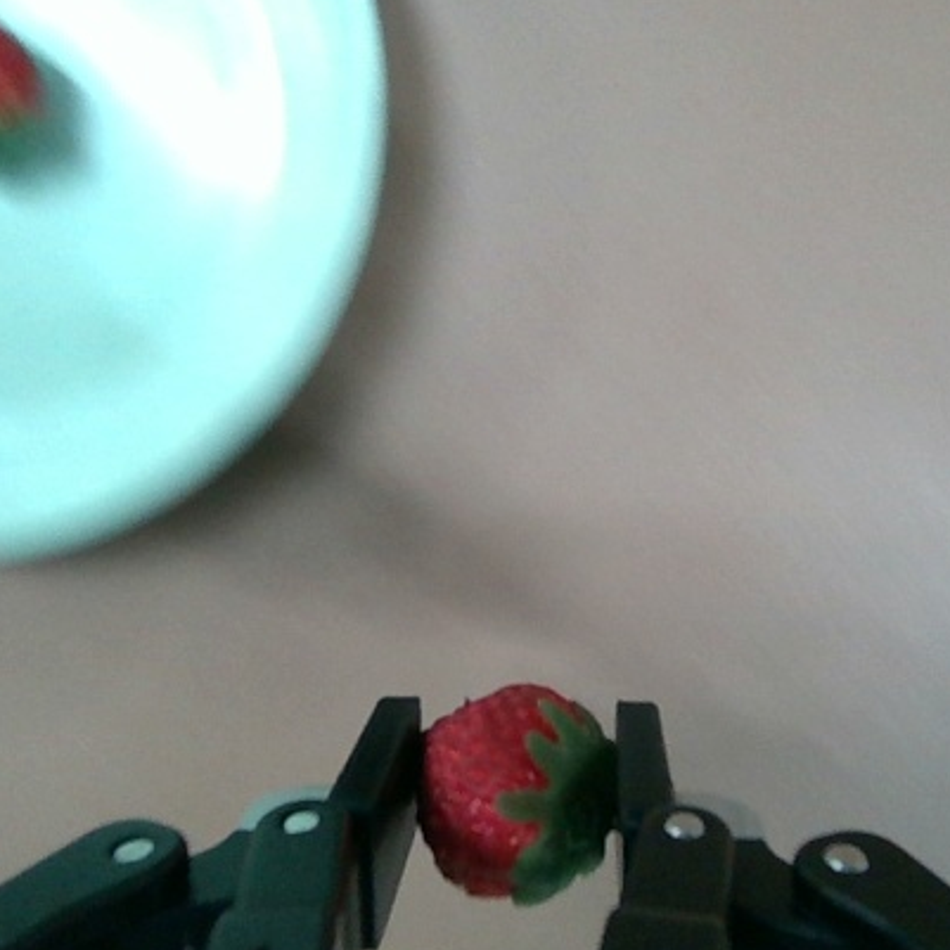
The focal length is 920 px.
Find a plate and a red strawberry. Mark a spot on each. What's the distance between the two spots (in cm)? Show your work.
Plate: at (58, 325), depth: about 21.5 cm
Red strawberry: at (515, 797), depth: about 13.6 cm
Difference in the image plane: about 13.8 cm
Depth difference = 21.5 - 13.6 = 7.9 cm
Distance = sqrt(difference in the image plane^2 + depth difference^2) = sqrt(13.8^2 + 7.9^2) = 15.9 cm
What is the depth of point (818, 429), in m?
0.217
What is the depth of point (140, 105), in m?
0.212
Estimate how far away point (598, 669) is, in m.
0.222
